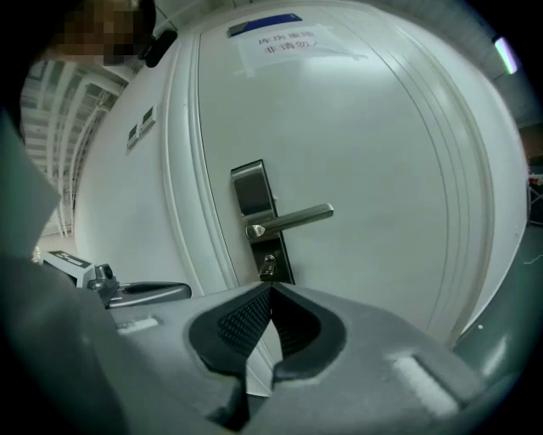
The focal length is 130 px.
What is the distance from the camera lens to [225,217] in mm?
263

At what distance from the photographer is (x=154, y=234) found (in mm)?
300

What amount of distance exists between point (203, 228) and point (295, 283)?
0.231 m

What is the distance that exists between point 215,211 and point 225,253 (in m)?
0.096

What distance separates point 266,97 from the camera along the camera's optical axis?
223mm

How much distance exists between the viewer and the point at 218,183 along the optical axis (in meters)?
0.259

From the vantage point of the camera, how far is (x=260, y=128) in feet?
0.765

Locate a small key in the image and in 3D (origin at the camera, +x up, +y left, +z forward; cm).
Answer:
(266, 268), at (-10.5, 1.1, 24.8)

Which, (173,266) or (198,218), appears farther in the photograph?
(173,266)

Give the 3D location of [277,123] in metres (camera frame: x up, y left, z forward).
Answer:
(0.189, -0.011, 0.227)

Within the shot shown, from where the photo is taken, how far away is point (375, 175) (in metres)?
0.204

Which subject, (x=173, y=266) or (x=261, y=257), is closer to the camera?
(x=261, y=257)

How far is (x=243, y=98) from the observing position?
23.1 cm

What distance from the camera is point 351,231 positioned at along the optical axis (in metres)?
0.222

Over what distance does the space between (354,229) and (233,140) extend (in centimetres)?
30.5

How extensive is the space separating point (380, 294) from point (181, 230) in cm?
48.2

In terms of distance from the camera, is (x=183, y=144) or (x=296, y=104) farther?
(x=183, y=144)

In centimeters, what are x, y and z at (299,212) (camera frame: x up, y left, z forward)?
(0.5, -3.8, 17.5)
